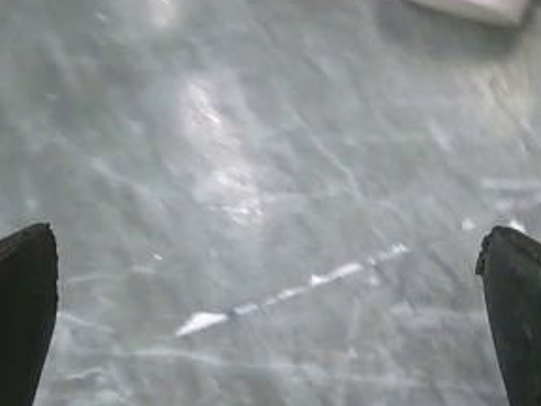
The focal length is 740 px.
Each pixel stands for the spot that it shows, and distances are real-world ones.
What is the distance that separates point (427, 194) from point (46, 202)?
0.580ft

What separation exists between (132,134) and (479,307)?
17.0cm

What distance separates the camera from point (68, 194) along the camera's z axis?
1.145 ft

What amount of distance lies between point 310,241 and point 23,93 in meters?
0.157

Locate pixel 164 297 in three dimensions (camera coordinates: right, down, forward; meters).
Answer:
(-0.047, 0.042, 0.335)

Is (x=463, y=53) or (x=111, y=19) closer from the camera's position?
(x=463, y=53)

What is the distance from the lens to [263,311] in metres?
0.323

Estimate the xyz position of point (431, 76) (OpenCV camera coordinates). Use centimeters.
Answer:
(6.7, -5.3, 30.5)

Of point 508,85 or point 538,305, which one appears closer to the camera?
point 538,305

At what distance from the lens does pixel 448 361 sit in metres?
0.302

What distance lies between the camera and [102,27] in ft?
1.134

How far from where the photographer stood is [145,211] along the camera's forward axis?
1.110ft

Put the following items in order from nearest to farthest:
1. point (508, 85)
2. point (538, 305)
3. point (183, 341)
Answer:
point (538, 305)
point (508, 85)
point (183, 341)

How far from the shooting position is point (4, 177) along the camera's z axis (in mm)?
358

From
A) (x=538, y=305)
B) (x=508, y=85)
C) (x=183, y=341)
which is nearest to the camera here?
(x=538, y=305)

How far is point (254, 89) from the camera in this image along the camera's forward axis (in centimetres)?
32.5

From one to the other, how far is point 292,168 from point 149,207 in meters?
0.069

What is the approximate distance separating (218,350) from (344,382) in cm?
5.6

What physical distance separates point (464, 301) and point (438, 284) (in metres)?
0.012

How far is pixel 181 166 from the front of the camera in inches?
13.15

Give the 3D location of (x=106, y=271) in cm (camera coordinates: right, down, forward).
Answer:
(-7.5, 3.1, 34.3)

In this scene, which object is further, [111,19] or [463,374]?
[111,19]

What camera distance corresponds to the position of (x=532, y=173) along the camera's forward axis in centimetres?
29.4
